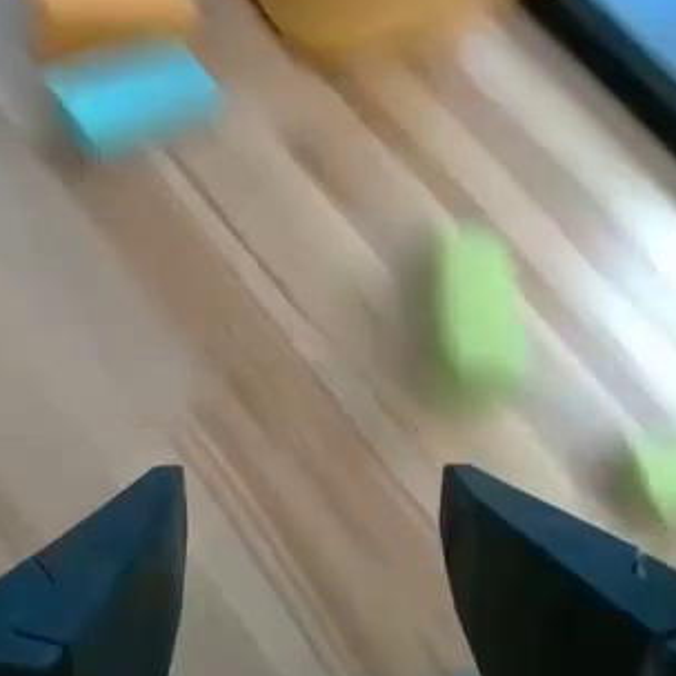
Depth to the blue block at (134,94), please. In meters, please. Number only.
0.279
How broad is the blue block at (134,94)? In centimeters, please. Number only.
3.7
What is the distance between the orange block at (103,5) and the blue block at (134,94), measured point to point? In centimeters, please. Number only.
3.5
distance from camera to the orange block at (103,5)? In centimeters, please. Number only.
27.6
